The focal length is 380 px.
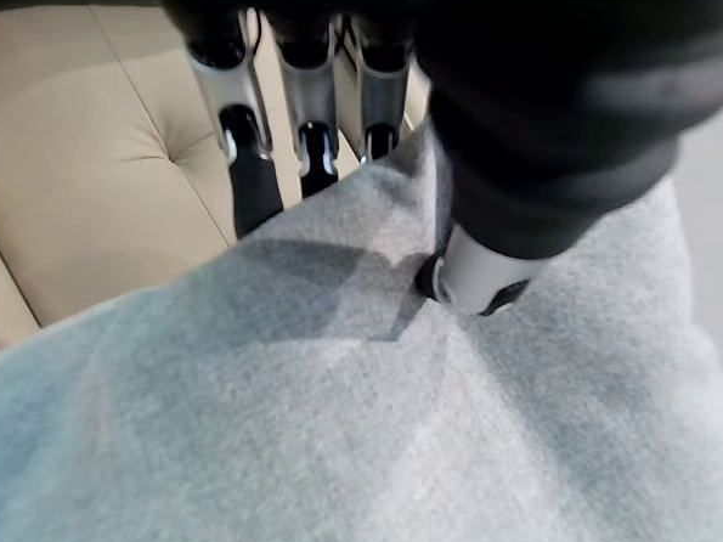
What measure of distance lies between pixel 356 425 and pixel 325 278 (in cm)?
4.6

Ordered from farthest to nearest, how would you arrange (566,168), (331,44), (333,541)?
1. (331,44)
2. (333,541)
3. (566,168)

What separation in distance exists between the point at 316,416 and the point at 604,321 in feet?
0.339

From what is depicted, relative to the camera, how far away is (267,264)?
0.122 m

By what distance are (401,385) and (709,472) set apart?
0.327 ft

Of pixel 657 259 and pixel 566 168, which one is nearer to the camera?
pixel 566 168

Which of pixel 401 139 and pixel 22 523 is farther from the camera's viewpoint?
pixel 401 139

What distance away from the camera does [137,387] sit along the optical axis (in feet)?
0.354

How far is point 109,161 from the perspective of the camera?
0.485 meters

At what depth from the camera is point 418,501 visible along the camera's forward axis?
10.5 cm

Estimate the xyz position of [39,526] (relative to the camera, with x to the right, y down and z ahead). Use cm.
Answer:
(-8.6, 6.8, 9.6)

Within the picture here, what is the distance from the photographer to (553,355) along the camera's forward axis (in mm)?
132

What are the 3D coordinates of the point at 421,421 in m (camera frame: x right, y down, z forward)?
(0.018, 0.046, 0.114)

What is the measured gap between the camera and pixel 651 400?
124mm

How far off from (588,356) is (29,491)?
0.176 m

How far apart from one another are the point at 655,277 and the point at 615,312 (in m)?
0.021

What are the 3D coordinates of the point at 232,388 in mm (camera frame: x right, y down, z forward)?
(-38, 34, 109)

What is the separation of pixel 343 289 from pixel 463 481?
0.069 meters

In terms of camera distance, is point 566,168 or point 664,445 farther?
point 664,445

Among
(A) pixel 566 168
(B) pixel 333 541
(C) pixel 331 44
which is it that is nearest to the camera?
(A) pixel 566 168

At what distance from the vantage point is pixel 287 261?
123mm

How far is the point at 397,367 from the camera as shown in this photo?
11.9 cm

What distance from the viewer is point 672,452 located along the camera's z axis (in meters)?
0.117
